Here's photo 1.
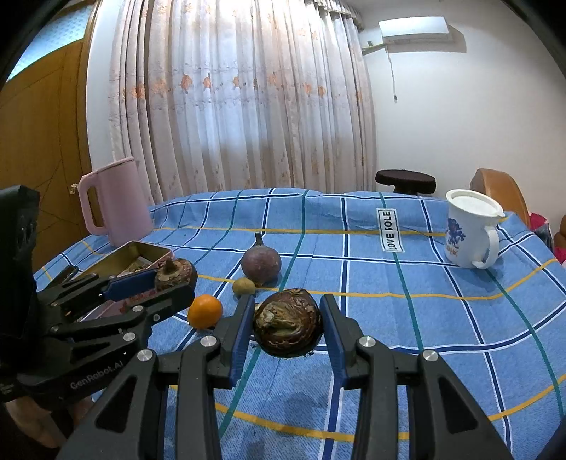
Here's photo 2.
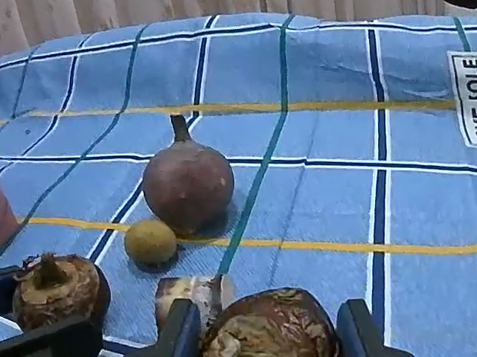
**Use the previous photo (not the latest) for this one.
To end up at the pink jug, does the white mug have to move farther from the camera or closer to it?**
Farther

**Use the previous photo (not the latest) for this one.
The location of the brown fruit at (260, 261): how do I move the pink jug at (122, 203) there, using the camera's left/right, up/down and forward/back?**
Right: 36.9 cm / down: 11.9 cm / back: 15.9 cm

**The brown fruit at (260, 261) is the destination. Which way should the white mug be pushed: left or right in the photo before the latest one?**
Left

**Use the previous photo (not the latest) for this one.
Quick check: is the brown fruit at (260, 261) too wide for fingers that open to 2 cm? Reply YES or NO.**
YES

